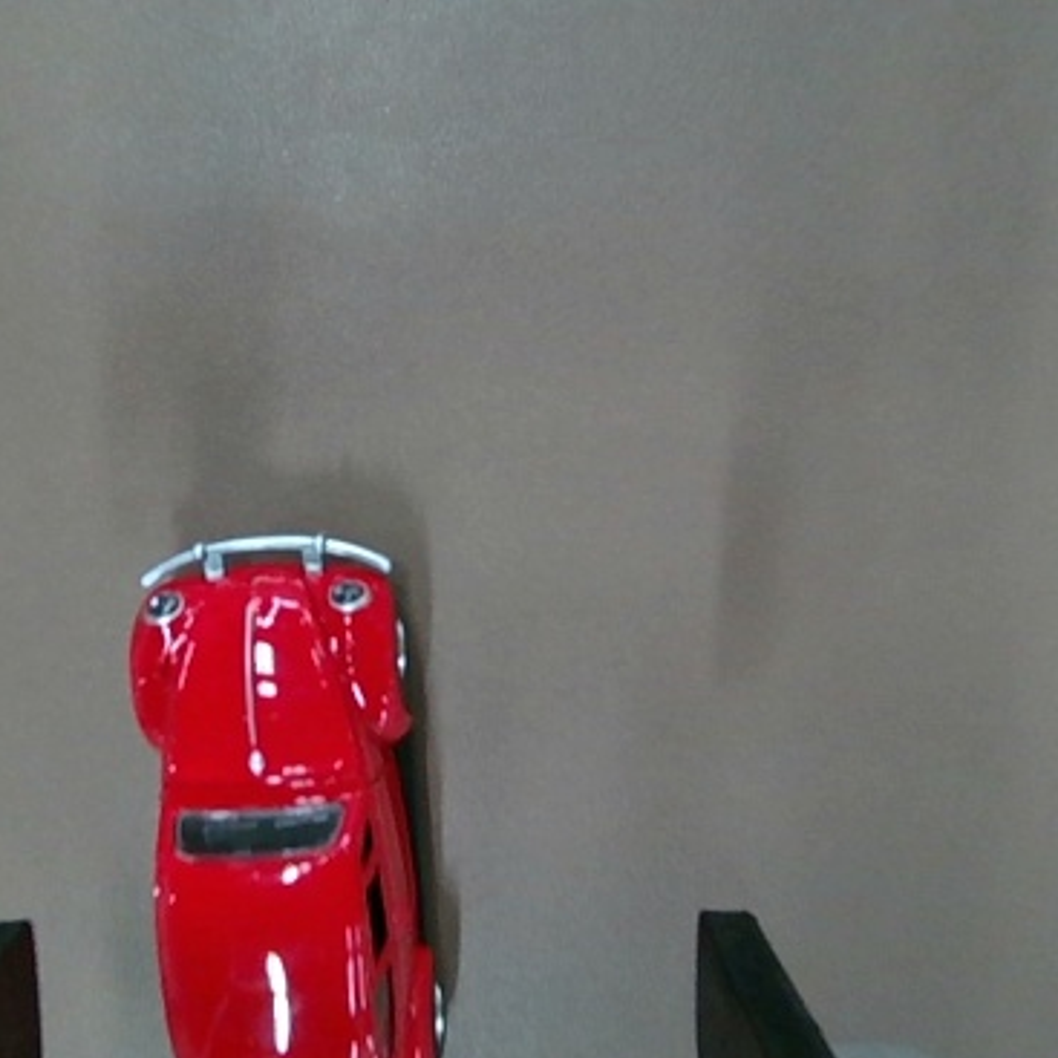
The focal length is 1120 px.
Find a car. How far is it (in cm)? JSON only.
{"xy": [266, 647], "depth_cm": 17.5}
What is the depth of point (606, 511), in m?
0.195
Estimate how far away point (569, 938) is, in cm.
20.6
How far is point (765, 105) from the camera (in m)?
0.185
